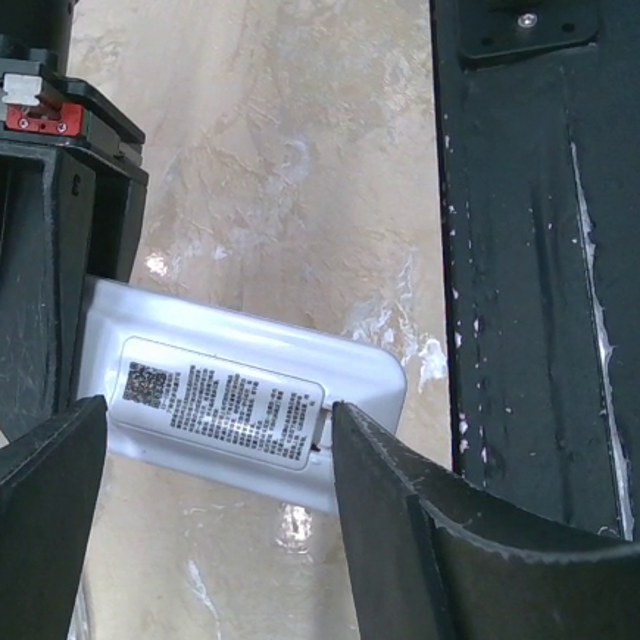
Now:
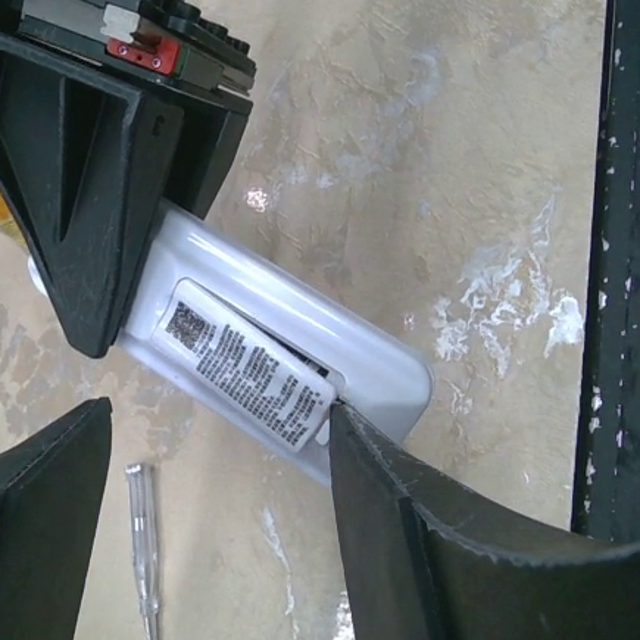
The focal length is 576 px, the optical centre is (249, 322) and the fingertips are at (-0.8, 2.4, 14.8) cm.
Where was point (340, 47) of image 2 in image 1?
[223, 135]
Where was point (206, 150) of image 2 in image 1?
[117, 219]
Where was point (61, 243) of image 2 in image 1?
out of view
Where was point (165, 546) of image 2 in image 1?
[95, 614]
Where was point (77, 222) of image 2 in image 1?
[0, 309]
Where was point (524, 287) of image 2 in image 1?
[396, 334]
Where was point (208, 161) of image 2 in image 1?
[120, 229]
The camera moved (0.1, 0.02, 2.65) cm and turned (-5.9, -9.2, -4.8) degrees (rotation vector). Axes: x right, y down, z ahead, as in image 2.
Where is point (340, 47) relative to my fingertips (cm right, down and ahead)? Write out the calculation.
Match in image 1: (223, 135)
Lens distortion: small, but there's too little parallax to triangulate reliably
Depth by eye ≈ 31.8 cm
Right of the camera = (x - centre x) · depth / focal length = (340 - 249) · 31.8 / 576 = 5.0 cm
Down from the camera = (y - centre y) · depth / focal length = (47 - 322) · 31.8 / 576 = -15.2 cm
From the fingertips = (right, down, depth) - fingertips = (5.0, -15.2, 31.8) - (-0.8, 2.4, 14.8) = (5.8, -17.6, 17.0) cm
Between the fingers? no
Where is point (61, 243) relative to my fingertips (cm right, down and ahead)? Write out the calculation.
Match in image 1: out of view, so can't triangulate
Depth by eye ≈ 16.6 cm
Right of the camera = (x - centre x) · depth / focal length = (61 - 249) · 16.6 / 576 = -5.4 cm
Down from the camera = (y - centre y) · depth / focal length = (243 - 322) · 16.6 / 576 = -2.3 cm
From the fingertips = (right, down, depth) - fingertips = (-5.4, -2.3, 16.6) - (-0.8, 2.4, 14.8) = (-4.6, -4.7, 1.8) cm
Between the fingers? no
